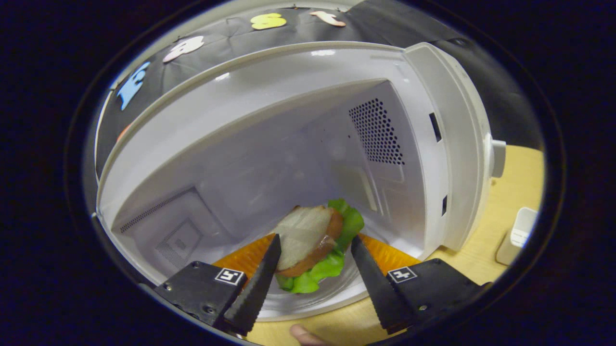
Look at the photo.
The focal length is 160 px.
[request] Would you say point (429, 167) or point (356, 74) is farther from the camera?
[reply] point (429, 167)
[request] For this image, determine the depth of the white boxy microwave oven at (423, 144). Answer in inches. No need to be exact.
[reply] 3 inches
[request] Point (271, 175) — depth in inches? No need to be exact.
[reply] 11 inches
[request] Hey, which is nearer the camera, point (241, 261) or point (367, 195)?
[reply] point (241, 261)
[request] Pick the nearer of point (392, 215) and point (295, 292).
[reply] point (295, 292)
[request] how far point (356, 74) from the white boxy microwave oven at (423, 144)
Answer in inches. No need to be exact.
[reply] 3 inches
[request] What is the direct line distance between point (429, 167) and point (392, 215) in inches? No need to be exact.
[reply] 3 inches
